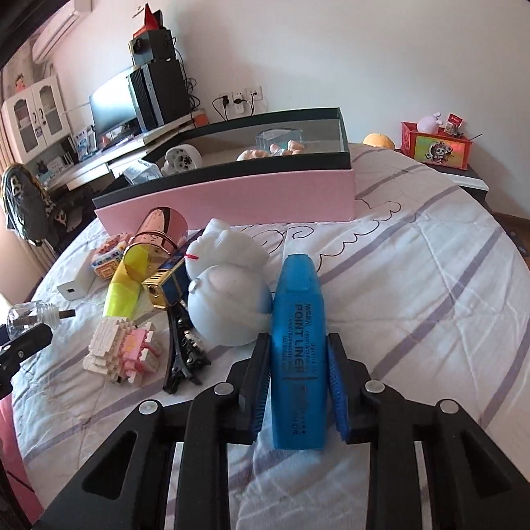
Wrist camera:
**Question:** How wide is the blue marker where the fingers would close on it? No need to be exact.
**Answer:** 23 mm, roughly.

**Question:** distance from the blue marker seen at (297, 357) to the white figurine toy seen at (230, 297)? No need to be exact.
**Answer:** The distance is about 44 mm.

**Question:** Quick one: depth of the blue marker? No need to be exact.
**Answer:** It's 99 mm away.

